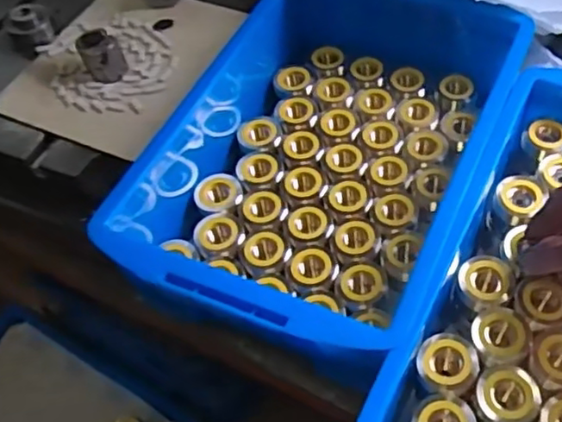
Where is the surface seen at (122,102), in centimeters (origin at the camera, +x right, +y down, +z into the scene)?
(-13.5, -9.4, 58.2)

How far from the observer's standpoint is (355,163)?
55.6 centimetres

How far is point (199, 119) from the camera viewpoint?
599 mm

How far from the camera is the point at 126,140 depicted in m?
0.553

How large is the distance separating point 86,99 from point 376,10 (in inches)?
11.73

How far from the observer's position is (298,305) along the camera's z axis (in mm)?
399

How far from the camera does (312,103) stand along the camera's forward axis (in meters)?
0.604

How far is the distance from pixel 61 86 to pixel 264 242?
0.243 m

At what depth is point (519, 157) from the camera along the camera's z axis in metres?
0.508

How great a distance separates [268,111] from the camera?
625 mm

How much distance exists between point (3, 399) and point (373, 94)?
0.627 metres

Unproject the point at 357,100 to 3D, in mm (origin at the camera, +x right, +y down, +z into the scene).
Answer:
(75, -103, 591)

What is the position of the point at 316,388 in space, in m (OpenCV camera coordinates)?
(0.030, 0.138, 0.483)

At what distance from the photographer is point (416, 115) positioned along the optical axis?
1.897ft

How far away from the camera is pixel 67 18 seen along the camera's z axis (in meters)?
0.668
